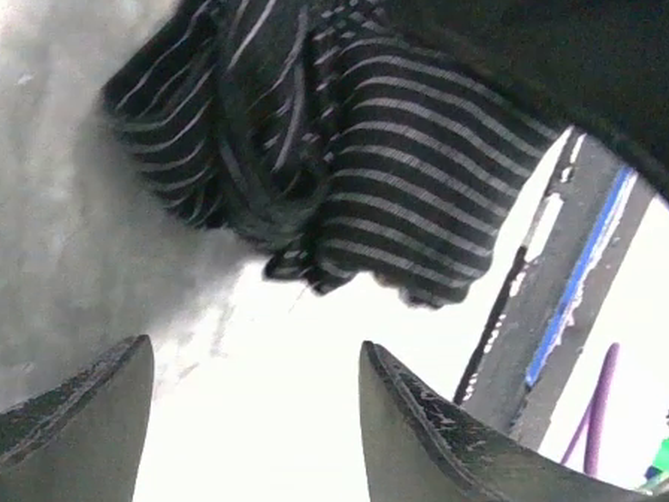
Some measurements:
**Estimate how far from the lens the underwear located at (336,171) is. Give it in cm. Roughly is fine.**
About 14 centimetres from the camera.

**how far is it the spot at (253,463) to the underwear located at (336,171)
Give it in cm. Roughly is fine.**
About 10 centimetres, straight-line.

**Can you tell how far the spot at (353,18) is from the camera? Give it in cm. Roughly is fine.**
Its depth is about 14 centimetres.

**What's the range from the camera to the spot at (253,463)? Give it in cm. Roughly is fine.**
20 centimetres, roughly.

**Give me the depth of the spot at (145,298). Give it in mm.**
Approximately 145 millimetres.

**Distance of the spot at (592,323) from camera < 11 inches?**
nope

